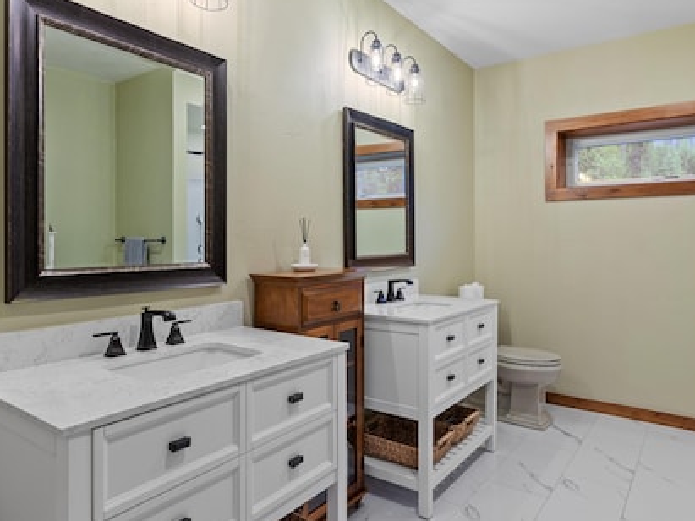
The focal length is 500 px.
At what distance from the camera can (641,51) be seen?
321cm

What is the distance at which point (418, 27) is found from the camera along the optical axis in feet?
10.3

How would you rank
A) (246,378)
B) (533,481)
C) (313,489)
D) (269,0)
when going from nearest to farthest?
(246,378) < (313,489) < (269,0) < (533,481)

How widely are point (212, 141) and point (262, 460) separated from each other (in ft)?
3.75

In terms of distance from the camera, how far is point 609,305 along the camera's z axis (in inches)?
133

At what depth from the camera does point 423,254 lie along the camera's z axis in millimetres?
3219

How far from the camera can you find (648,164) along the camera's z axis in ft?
11.0

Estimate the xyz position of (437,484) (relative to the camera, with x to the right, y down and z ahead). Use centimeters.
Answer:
(42, 105, 236)

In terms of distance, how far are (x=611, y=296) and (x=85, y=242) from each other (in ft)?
10.5

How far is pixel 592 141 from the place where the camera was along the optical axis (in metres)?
3.56

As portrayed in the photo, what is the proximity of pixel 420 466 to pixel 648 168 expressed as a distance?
8.53ft

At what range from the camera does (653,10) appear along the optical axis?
289 centimetres

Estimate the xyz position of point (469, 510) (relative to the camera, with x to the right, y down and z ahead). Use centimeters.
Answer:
(55, 112, 227)

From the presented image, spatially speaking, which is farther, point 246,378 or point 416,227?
point 416,227

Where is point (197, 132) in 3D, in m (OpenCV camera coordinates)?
(-0.55, -0.47, 1.83)

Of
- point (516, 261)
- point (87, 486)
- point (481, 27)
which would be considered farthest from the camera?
point (516, 261)

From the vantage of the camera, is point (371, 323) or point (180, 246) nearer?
point (180, 246)

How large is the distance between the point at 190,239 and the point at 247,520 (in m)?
0.95

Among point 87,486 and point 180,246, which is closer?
point 87,486

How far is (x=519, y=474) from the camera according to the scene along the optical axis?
102 inches

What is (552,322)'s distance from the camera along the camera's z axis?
3.60m

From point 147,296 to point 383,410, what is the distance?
1.21 m

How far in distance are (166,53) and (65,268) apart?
2.65 ft
